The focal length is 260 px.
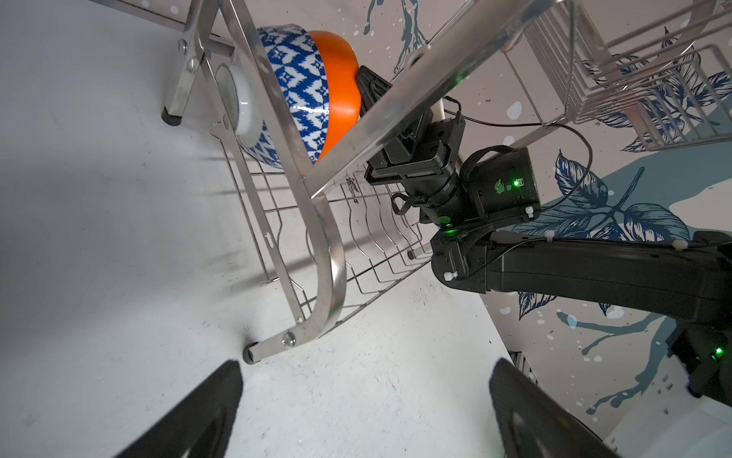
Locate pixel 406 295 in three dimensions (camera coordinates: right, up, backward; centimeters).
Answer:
(6.7, -10.9, -41.6)

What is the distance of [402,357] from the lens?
35.3cm

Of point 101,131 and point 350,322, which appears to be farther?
point 350,322

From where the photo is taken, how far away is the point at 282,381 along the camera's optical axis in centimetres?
23.4

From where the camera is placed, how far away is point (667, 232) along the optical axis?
1.519 ft

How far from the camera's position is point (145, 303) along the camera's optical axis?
7.42 inches

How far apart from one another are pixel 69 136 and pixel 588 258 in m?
0.45

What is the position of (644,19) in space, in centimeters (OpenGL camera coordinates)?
(47.4, 32.2, -43.3)

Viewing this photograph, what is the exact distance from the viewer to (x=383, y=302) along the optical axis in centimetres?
37.1

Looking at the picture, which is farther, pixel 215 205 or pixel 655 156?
pixel 655 156

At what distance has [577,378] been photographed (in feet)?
1.97

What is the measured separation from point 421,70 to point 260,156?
16.4 cm

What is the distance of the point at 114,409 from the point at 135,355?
0.03m

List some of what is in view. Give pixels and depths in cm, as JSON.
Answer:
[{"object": "blue triangle-patterned bowl", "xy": [301, 90], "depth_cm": 18.8}, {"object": "orange bowl", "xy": [337, 79], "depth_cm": 20.3}]

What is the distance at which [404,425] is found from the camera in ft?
1.02

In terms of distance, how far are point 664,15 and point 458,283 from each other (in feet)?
1.83

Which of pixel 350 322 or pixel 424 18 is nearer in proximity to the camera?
pixel 350 322

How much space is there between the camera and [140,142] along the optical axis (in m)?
0.23
